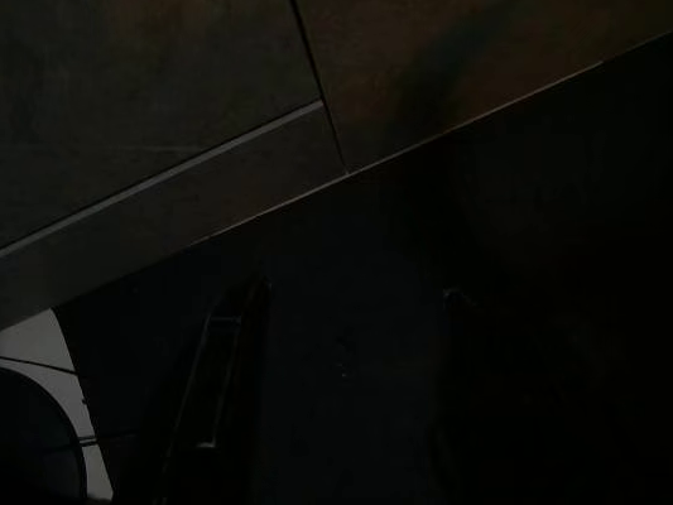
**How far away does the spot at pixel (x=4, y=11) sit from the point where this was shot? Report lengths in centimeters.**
21.0cm

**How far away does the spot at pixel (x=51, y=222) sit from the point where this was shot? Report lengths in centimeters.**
41.7cm

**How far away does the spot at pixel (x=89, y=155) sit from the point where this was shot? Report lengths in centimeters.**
34.5cm

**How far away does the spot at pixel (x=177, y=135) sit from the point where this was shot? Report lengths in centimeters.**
36.6cm

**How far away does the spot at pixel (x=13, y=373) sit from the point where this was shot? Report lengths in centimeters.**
75.2cm

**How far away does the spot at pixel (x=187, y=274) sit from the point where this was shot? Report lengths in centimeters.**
73.5cm

